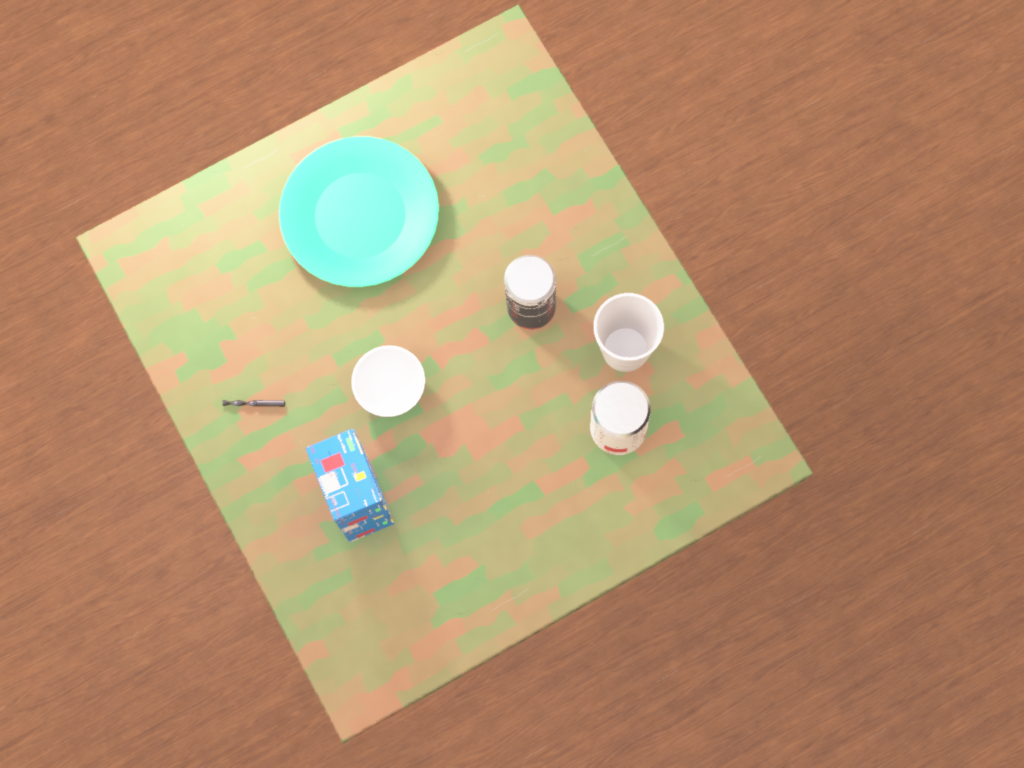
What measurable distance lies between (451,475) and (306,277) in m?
0.34

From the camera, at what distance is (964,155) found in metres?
3.31

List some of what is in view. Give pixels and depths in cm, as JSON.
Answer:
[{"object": "can", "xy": [620, 417], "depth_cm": 214.4}]

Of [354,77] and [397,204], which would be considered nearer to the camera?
[397,204]

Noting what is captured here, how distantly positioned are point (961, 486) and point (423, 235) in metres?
1.32

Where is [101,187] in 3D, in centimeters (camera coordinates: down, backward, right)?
(-38.5, -334.0, -80.5)

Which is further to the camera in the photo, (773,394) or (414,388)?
(773,394)

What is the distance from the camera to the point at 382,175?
7.706 feet

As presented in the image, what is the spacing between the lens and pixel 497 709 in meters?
3.06

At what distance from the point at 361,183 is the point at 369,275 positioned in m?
0.14

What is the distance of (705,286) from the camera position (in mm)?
3255

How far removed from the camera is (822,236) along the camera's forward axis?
327.5cm

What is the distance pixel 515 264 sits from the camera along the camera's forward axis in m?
2.19

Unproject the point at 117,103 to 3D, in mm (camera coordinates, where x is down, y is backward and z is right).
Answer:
(-557, -3385, -784)

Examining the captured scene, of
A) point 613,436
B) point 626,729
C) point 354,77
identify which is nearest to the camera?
point 613,436

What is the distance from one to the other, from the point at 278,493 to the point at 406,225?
405 millimetres

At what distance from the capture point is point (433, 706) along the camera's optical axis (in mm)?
3064

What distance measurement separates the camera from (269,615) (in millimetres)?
3114
